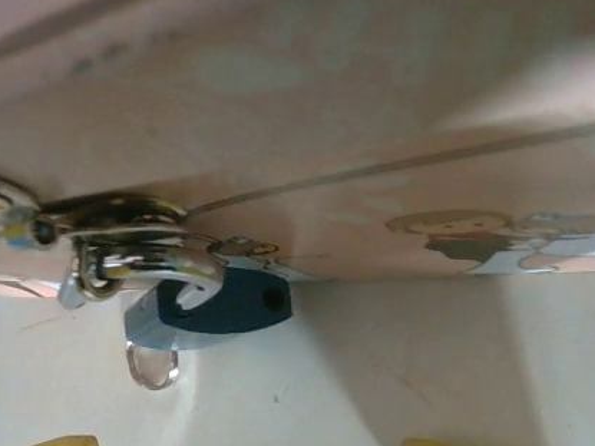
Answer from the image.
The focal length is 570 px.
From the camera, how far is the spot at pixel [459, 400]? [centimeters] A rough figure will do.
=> ~10 centimeters.
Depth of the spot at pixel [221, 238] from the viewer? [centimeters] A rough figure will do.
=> ~7 centimeters.
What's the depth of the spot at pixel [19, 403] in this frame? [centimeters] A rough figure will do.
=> ~15 centimeters.
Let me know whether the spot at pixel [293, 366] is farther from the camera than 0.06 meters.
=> Yes.
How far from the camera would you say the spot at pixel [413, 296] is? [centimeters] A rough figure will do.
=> ~10 centimeters.
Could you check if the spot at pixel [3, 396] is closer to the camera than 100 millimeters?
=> No.
